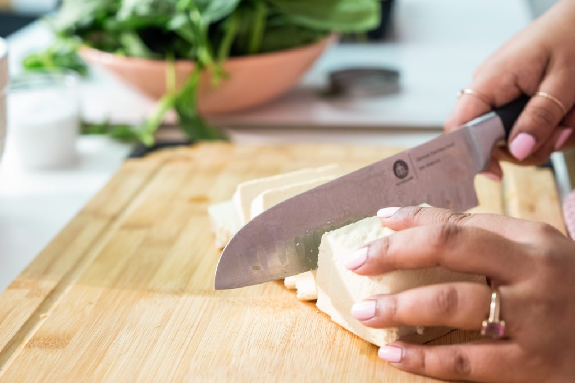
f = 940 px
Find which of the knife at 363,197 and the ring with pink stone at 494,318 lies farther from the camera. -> knife
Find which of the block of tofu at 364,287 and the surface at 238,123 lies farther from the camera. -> surface at 238,123
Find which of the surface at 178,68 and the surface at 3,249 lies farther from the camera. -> surface at 178,68
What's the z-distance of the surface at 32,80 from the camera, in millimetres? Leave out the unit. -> 732
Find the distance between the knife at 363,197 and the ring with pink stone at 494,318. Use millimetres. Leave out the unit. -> 122
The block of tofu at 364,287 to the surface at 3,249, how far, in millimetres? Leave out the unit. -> 255
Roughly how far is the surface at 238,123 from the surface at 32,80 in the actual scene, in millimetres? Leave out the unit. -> 172
